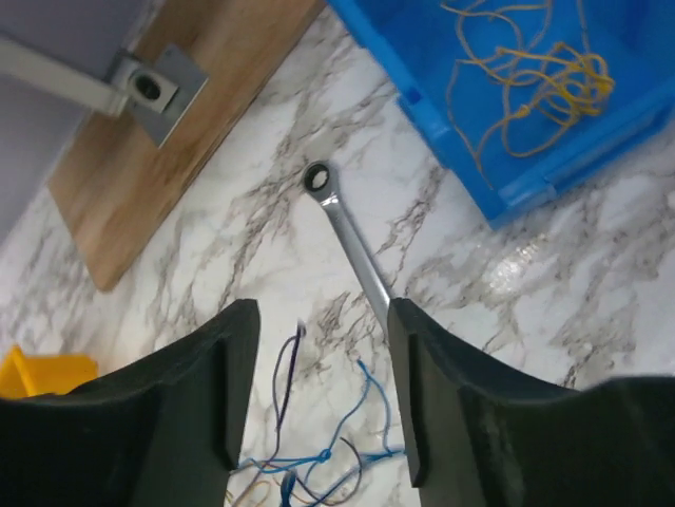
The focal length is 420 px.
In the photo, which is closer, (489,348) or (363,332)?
(489,348)

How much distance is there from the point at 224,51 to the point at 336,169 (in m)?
0.208

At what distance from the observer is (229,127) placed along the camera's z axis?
17.22 inches

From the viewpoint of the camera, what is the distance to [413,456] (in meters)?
0.115

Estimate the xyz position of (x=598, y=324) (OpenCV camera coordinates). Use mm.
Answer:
(164, 44, 260)

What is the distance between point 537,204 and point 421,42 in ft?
0.594

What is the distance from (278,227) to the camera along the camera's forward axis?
390mm

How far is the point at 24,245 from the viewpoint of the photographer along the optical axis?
1.974ft

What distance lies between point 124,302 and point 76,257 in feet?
0.409

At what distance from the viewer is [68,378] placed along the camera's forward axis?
439 mm

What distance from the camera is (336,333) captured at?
344 millimetres

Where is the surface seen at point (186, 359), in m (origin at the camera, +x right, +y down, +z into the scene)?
(-0.034, 0.023, 0.090)

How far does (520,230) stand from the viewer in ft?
0.956

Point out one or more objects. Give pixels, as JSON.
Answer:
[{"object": "ring wrench", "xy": [353, 248]}]

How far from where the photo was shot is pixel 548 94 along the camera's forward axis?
0.960 feet

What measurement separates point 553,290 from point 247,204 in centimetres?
28.3

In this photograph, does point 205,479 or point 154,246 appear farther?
point 154,246

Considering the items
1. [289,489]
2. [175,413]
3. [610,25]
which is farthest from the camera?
[289,489]
